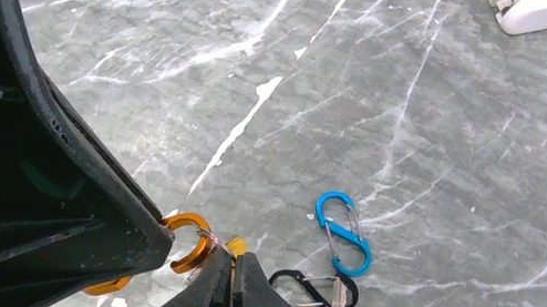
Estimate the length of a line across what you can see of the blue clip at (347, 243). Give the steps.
Real size ≈ 5.1 cm
Edges: (329, 191), (358, 275)
Apparent size = √((358 - 329)² + (275 - 191)²) = 89 px
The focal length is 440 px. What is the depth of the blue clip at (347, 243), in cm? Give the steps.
Distance from the camera = focal length × real size / apparent size = 440 × 5.1 / 89 = 25.2 cm
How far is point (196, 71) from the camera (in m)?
0.296
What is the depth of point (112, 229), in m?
0.116
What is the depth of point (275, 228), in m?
0.260
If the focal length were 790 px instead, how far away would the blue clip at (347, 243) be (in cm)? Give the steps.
Distance from the camera = focal length × real size / apparent size = 790 × 5.1 / 89 = 45.3 cm
